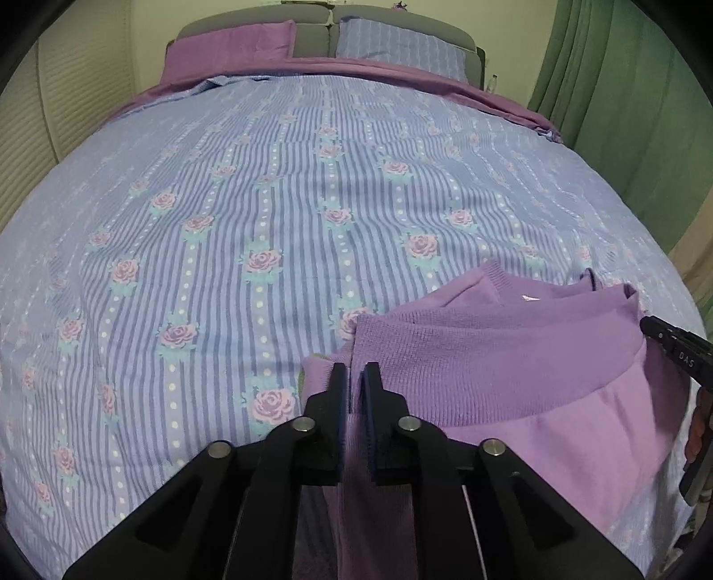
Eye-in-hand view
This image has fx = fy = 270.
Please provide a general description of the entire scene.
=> The photo shows a bed with a blue striped cover decorated with pink roses, with pillows resting against a greenish-grey headboard. A purple garment lies on the near part of the bed, with black gripper jaws in front of it and another black gripper at the right edge. A green curtain hangs on the right side of the room.
How far from the camera would you say the bed at [290, 200] is?
=> about 19.2 centimeters
I want the one farther from the camera, the spot at pixel [220, 155] or the small purple knit garment at [512, 357].
=> the spot at pixel [220, 155]
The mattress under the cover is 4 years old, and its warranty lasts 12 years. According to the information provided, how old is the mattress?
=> The mattress is 4 years old.
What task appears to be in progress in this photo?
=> A purple garment appears to be being handled or folded with grippers.
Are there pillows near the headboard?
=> Yes, there are pillows near the headboard.
